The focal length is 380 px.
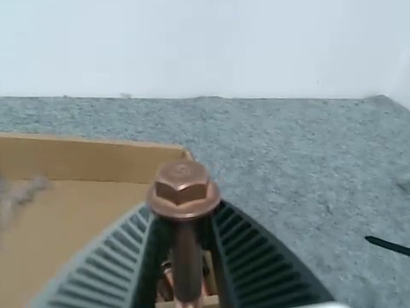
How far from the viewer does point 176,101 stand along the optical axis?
1.717 ft

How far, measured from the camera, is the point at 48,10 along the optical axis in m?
0.411

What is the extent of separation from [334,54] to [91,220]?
1.551 feet

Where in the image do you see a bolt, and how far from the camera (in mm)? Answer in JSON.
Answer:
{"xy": [183, 191], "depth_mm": 111}

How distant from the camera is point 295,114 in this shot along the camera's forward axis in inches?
22.30

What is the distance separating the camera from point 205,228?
118 mm

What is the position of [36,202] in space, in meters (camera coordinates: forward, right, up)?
(0.324, -0.139, -0.040)

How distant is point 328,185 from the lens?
0.441 m

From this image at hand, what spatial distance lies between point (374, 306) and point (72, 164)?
286 millimetres

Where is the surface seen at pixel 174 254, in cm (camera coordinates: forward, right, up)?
(12.4, -1.0, -3.2)

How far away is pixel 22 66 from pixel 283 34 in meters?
0.342

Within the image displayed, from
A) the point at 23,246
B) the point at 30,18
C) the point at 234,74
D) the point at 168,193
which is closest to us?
the point at 168,193

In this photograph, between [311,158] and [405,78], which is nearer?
[311,158]

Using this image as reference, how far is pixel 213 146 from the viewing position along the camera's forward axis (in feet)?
1.488

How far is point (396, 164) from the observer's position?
508 mm

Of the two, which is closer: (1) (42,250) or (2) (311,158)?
(1) (42,250)

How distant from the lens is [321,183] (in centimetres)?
44.0

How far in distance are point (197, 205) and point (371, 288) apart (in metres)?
0.287
